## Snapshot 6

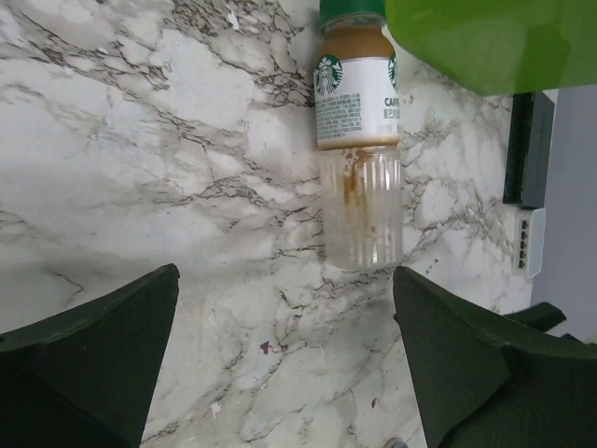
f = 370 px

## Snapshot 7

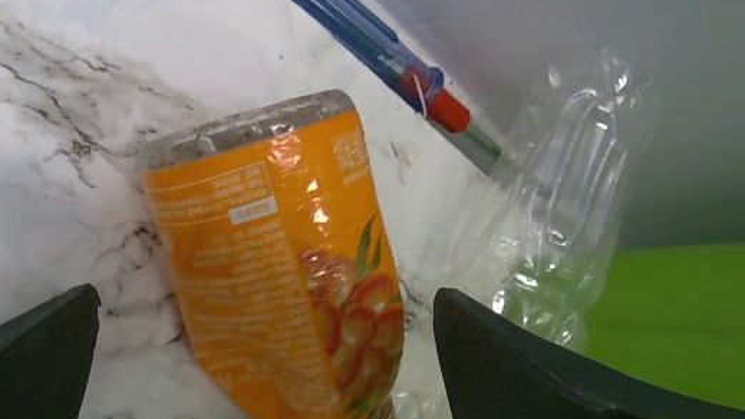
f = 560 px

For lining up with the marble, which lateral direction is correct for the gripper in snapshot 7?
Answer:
Left.
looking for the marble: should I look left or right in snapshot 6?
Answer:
Left.
